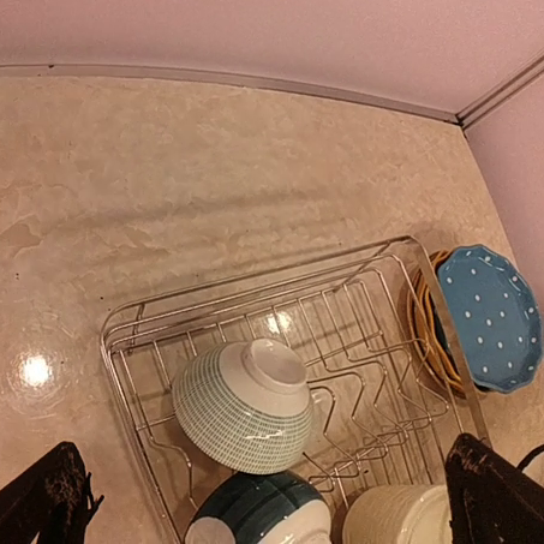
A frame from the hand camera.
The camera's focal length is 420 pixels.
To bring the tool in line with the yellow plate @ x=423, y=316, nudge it right.
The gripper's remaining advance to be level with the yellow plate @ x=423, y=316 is 32 cm.
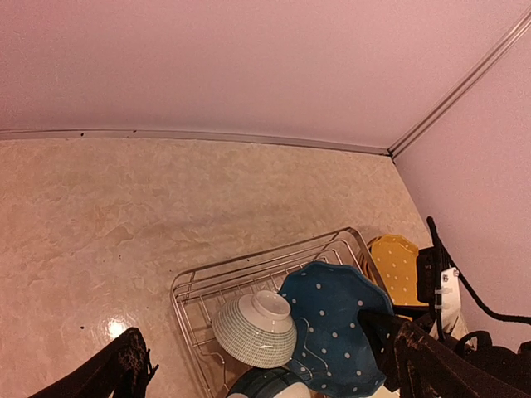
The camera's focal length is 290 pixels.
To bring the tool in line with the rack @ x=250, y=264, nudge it left.
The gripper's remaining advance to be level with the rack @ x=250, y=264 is 31 cm.
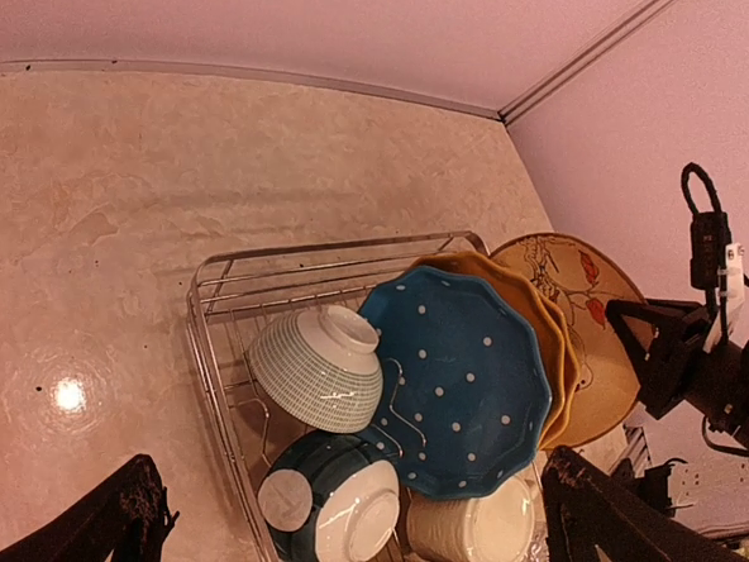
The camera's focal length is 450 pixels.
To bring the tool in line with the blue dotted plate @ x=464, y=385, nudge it right.
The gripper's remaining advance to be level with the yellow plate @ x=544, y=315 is 20 cm.
